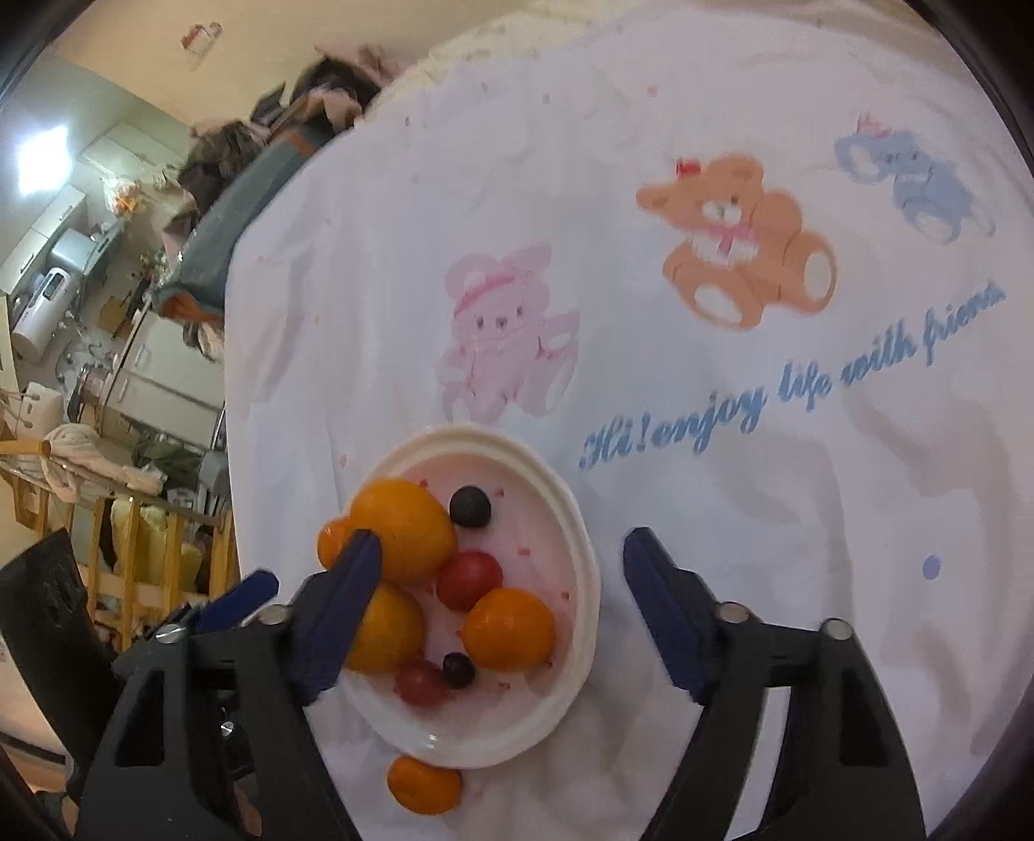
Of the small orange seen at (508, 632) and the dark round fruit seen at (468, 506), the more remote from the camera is the dark round fruit.
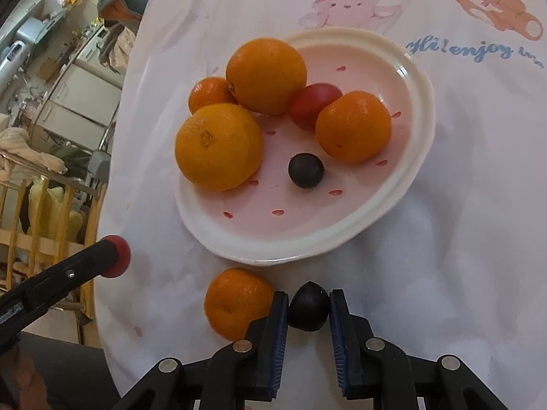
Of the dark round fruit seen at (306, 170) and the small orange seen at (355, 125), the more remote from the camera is the dark round fruit.
